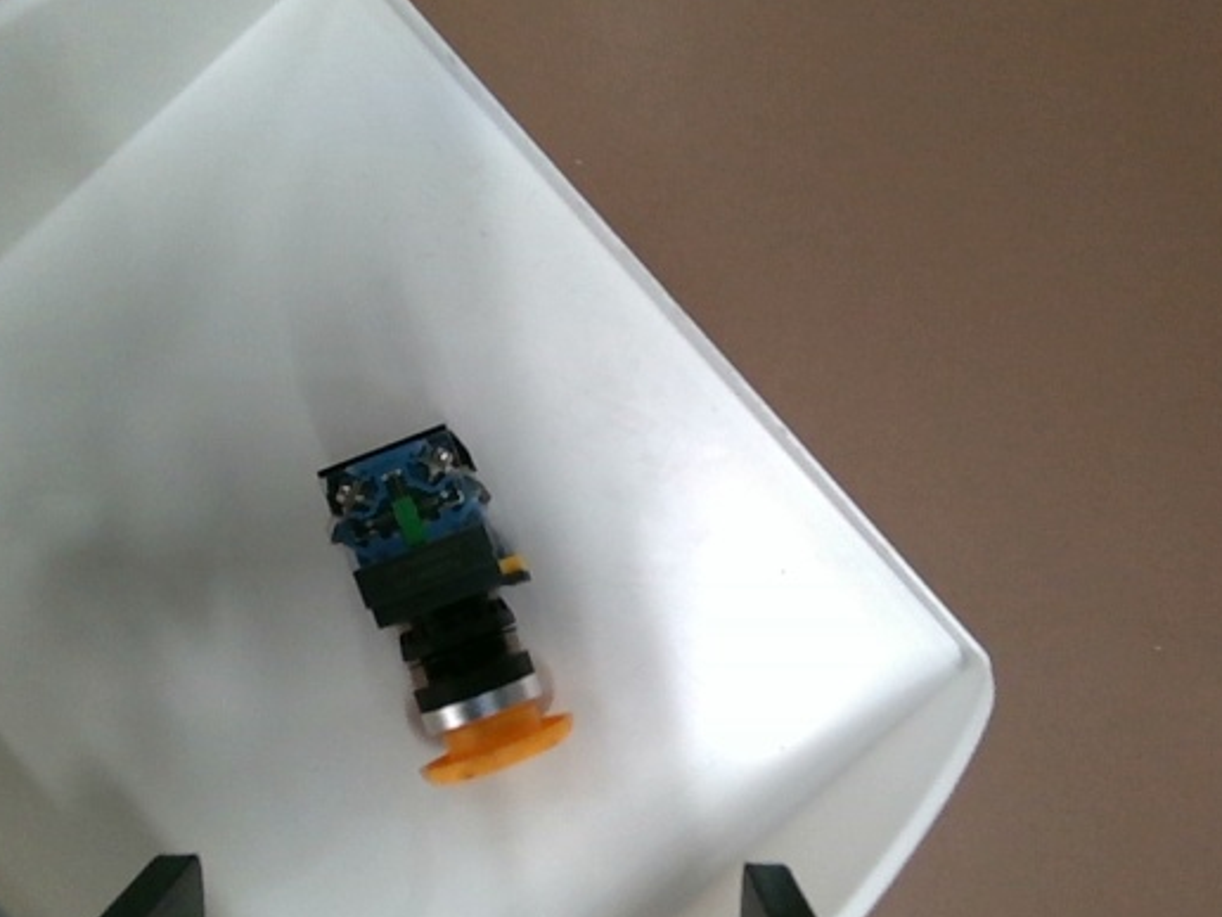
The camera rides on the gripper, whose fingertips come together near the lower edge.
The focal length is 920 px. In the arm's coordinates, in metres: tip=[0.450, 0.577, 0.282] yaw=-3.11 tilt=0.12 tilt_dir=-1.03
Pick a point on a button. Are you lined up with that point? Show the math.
Button: at (436, 614)
Spot straight below the gripper: (514, 776)
Gap right in the picture ≈ -0.016 m
Gap up in the picture ≈ 0.045 m
Picture right, in the arm's axes = (cos(yaw), sin(yaw)) = (cos(-3.11), sin(-3.11)) = (-1.000, -0.032)
Picture up, in the arm's axes = (-sin(yaw), cos(yaw)) = (0.032, -1.000)
Move = gap right × picture right + gap up × picture up = -0.016 × (-1.000, -0.032) + 0.045 × (0.032, -1.000) = (0.017, -0.044) m
Goal = tip + move = (0.450, 0.577) + (0.017, -0.044) = (0.467, 0.533) m
Distance to move = √(0.017² + (-0.044)²) = 0.047 m
Lined up (within 0.02 m)? 0.047 ≥ 0.02, so no
